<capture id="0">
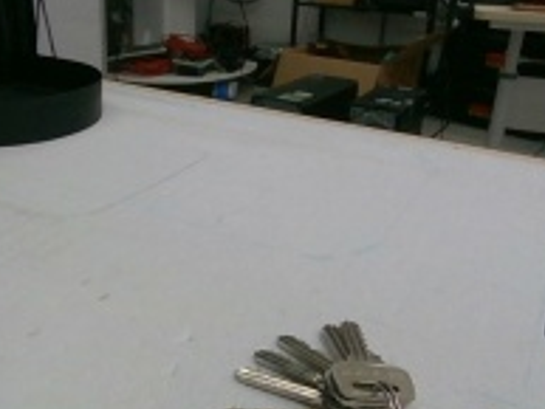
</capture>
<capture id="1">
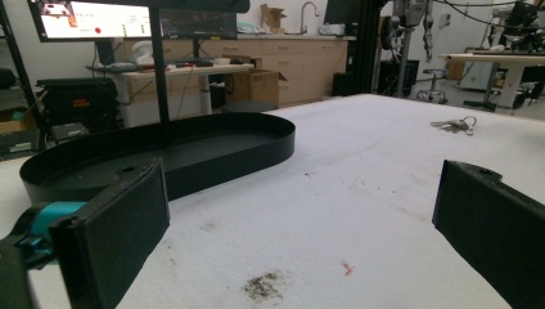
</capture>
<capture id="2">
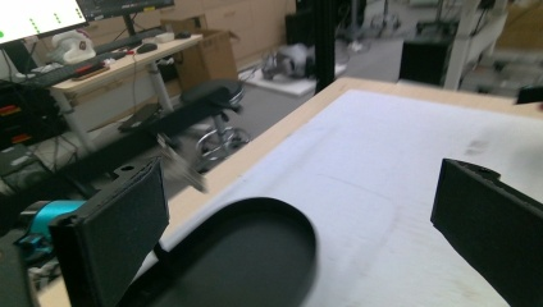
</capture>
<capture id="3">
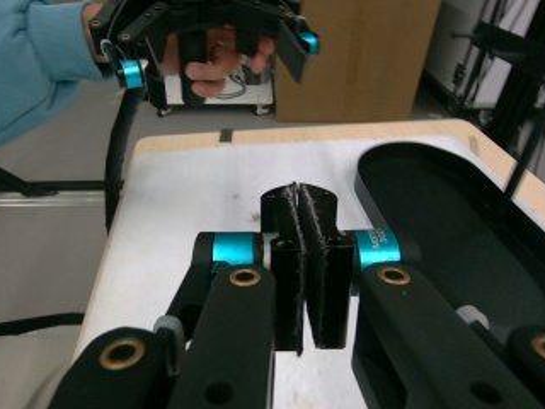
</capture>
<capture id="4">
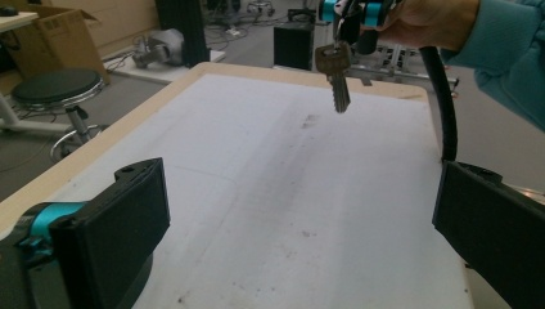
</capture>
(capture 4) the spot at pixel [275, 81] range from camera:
664 millimetres.
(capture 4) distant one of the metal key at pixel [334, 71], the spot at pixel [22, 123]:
The spot at pixel [22, 123].
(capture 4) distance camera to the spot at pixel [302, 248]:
308 millimetres.
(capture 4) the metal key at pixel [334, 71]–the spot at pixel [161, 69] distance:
2341 millimetres.
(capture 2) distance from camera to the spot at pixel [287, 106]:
2122 millimetres.
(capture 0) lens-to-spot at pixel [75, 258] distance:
262 millimetres.
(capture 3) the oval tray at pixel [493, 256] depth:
397 millimetres.
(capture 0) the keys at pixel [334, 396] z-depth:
185 millimetres.
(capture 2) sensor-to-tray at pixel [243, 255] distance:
340 millimetres.
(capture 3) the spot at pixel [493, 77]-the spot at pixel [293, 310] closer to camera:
The spot at pixel [293, 310].
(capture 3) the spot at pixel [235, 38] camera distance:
289 millimetres.
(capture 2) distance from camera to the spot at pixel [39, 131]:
1964 millimetres.
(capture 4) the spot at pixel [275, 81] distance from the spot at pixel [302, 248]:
451 millimetres.
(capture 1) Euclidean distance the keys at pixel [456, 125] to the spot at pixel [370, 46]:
1136 millimetres.
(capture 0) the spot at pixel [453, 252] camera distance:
294 millimetres.
